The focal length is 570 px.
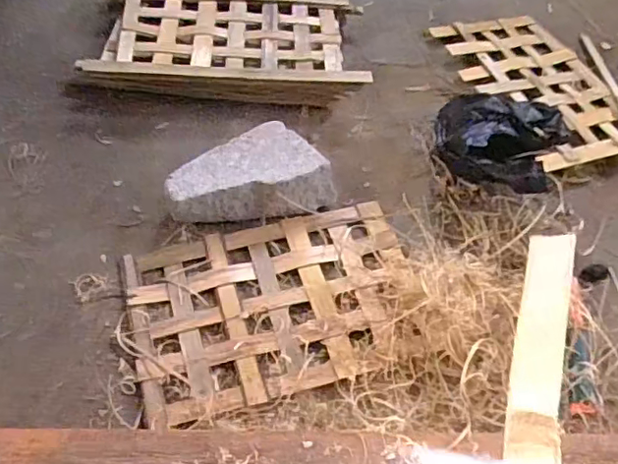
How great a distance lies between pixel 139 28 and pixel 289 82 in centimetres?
25.1

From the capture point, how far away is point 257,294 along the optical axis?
2.274 ft

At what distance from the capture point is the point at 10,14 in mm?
873

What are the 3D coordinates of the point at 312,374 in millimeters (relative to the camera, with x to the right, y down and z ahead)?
(4, 159, 637)

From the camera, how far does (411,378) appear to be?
64.2 centimetres

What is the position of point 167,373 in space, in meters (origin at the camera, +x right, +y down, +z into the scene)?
(-0.156, 0.156, 0.620)

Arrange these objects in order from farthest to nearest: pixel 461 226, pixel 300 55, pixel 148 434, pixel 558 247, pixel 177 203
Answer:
pixel 300 55, pixel 461 226, pixel 177 203, pixel 148 434, pixel 558 247

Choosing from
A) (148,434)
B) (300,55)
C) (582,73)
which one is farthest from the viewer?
(582,73)

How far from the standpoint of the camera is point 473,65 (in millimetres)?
988

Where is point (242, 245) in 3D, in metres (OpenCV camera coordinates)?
(-0.086, 0.017, 0.725)

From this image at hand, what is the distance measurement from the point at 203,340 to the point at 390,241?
0.27 meters

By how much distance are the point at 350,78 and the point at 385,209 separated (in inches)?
8.94

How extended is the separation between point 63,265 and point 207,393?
9.93 inches

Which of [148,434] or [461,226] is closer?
[148,434]

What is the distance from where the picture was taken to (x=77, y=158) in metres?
0.78

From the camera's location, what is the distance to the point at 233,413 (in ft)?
1.99

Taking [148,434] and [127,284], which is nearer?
[148,434]

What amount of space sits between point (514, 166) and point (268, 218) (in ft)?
1.08

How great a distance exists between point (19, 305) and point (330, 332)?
1.223ft

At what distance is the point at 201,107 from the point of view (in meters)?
0.84

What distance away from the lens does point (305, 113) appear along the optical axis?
872 mm

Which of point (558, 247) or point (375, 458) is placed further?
point (375, 458)

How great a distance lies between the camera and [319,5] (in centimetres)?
96.2
